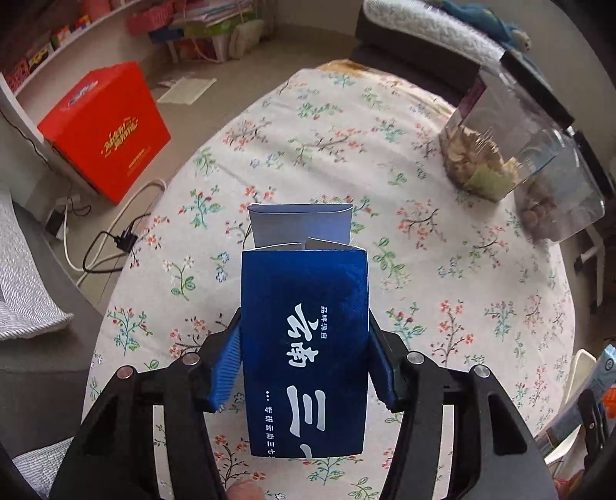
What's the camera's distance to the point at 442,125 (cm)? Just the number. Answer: 24.2
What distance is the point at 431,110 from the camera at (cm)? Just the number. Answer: 24.4
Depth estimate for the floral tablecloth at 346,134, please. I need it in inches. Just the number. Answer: 9.0
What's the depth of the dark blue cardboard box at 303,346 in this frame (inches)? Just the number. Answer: 3.7
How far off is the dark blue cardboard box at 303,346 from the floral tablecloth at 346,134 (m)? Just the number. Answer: 0.218
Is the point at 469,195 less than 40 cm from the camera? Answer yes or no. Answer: Yes
